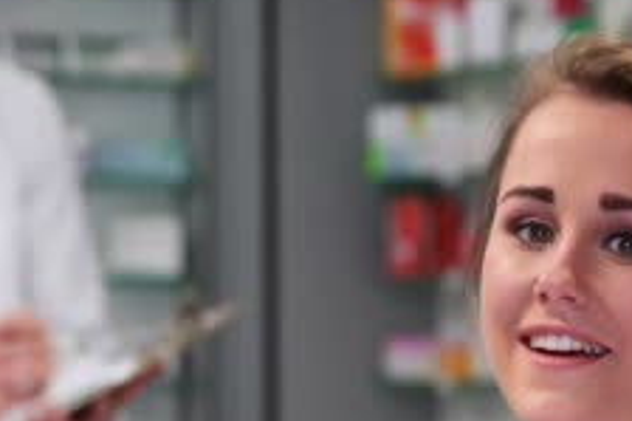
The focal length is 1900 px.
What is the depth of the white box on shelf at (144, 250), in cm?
500.8
